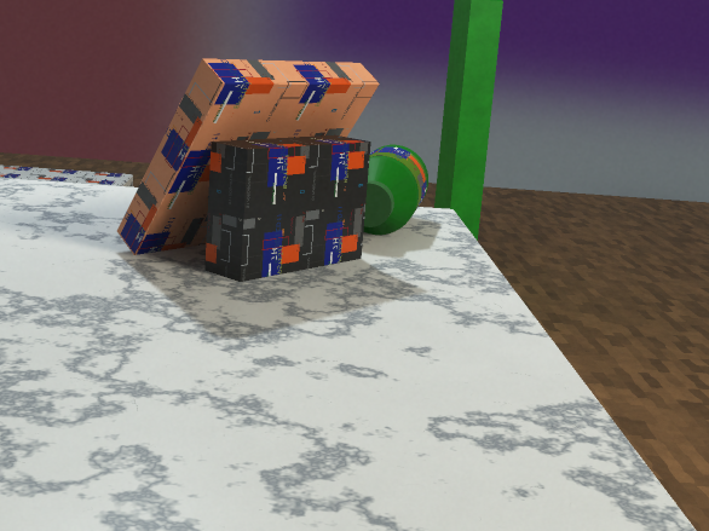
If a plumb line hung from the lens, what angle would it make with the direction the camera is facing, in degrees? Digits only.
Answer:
76
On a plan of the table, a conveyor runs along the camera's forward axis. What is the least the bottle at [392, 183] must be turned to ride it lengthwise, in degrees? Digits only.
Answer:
9
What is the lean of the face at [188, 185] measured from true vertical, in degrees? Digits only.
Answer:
33
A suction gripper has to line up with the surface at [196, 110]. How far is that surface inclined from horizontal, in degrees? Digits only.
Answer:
90
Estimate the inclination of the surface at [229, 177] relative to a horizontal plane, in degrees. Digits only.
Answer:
90
